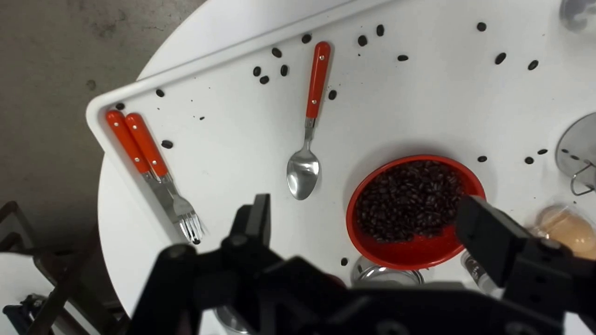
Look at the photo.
[INFO] depth to the fork at pixel <155, 160>: 0.438 metres.
[INFO] the bowl at pixel <416, 251>/the spot at pixel <528, 308> farther from lens: The bowl at pixel <416, 251>.
[INFO] farther object (the spoon at pixel <312, 110> | the spot at pixel <552, 260>): The spoon at pixel <312, 110>.
[INFO] larger camera distance the spot at pixel <59, 182> or the tray at pixel <242, 134>: The spot at pixel <59, 182>.
